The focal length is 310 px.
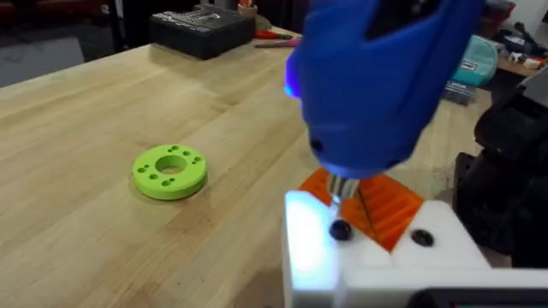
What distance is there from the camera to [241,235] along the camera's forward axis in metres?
0.343

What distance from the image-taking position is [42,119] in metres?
0.456

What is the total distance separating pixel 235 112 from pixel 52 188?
0.292m

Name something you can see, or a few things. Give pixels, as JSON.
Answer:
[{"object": "black screw", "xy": [340, 229]}, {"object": "lime-green ring", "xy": [169, 169]}]

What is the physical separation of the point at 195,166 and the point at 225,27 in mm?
462

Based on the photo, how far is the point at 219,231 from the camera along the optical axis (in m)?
0.343

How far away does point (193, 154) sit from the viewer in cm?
40.8

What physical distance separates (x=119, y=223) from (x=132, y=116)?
216mm

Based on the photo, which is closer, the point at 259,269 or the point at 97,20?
the point at 259,269

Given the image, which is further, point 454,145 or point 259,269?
point 454,145

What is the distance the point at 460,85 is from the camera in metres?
0.718

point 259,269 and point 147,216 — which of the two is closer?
point 259,269

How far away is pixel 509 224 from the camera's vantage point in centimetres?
37.4

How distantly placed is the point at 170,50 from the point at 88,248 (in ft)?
1.757

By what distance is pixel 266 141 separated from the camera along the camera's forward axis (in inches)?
19.32

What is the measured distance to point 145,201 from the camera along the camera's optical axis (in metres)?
0.362

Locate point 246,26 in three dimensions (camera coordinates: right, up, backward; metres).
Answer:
(-0.065, 0.338, -0.805)

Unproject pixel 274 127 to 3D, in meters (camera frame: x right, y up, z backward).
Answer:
(0.005, 0.051, -0.528)
